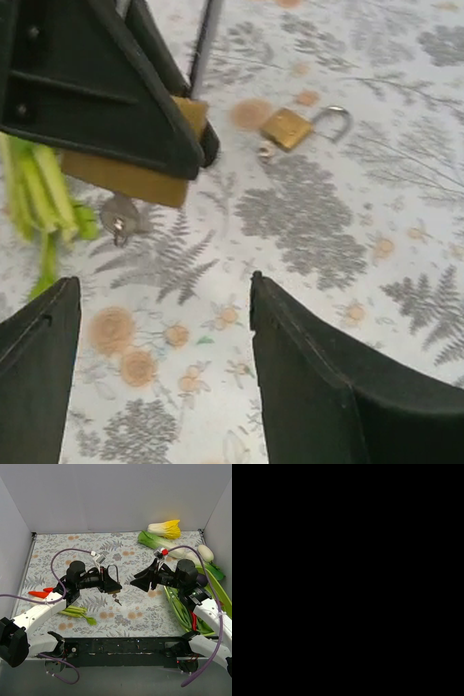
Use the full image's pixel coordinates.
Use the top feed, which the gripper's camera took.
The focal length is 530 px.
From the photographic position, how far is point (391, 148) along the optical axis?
467mm

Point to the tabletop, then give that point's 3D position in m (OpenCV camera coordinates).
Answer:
(441, 200), at (0.163, -0.025, 0.437)

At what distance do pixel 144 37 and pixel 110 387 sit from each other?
28.8 centimetres

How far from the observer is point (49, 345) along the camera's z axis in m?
0.106

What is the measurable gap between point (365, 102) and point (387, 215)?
0.384ft

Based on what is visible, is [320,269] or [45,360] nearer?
[45,360]

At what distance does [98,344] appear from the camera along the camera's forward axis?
1.402 feet

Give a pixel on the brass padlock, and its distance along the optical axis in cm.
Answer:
[144, 175], 21.6 cm

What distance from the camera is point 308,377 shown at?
8.9 centimetres

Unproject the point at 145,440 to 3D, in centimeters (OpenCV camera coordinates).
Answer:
(-6.3, 15.2, 38.6)

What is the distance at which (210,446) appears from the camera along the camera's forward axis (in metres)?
0.378

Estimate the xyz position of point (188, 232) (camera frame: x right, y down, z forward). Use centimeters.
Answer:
(-3.9, 0.1, 46.2)

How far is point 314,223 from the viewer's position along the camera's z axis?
1.464 ft

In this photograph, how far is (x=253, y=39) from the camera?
557mm

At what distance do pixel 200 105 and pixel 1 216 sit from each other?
0.368 meters

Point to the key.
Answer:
[122,215]

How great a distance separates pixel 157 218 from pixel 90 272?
76 mm

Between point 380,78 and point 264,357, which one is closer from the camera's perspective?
point 264,357

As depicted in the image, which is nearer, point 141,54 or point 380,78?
point 141,54

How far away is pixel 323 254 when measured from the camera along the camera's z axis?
0.432 metres
